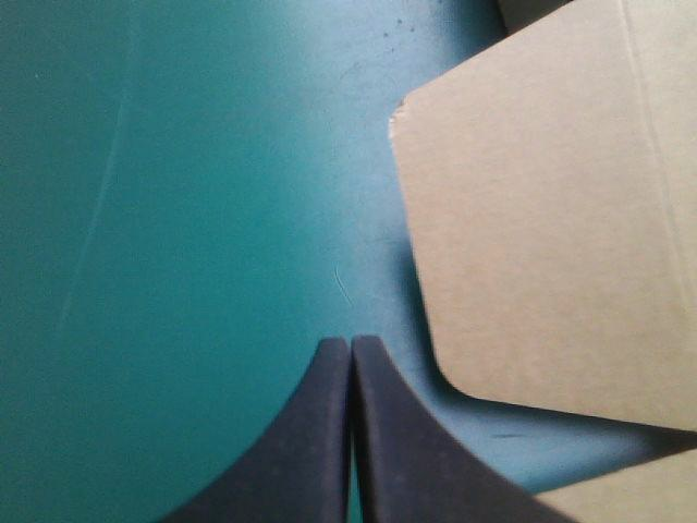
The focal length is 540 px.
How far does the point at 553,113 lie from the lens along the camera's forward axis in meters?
0.176

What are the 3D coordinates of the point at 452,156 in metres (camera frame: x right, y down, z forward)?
(0.041, -0.029, 0.202)

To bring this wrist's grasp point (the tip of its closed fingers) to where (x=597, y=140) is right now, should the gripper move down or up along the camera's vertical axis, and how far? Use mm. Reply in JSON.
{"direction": "up", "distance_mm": 61}

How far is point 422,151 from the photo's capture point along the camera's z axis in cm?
21.1

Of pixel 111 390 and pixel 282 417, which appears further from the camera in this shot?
pixel 111 390

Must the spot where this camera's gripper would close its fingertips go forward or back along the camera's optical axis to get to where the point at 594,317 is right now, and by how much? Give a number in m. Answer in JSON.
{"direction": "forward", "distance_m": 0.055}

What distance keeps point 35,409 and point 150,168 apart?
0.136 metres

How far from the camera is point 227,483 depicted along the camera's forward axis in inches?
2.63

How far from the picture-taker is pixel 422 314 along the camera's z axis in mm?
263

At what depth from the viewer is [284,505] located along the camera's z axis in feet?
0.200

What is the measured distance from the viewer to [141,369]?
0.264 metres

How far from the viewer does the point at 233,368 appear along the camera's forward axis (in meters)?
0.261

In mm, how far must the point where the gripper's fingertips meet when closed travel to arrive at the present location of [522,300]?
93

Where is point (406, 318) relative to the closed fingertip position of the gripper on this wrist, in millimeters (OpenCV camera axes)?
(29, 10, 143)

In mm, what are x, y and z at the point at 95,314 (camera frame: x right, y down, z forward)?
(-127, 41, 277)

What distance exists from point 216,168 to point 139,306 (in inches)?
3.37

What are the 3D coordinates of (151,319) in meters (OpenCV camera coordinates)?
(-0.097, 0.043, 0.273)

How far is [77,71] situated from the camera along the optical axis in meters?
0.339

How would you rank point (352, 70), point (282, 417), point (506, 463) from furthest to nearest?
point (352, 70), point (506, 463), point (282, 417)

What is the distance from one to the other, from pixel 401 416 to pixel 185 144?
0.263 m

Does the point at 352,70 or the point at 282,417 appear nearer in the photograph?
the point at 282,417

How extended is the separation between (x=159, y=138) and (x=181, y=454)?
0.570ft

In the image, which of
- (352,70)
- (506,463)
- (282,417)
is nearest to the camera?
(282,417)

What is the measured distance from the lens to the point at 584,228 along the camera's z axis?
17.3 centimetres

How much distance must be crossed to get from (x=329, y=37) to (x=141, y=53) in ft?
0.389

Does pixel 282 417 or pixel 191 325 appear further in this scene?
pixel 191 325
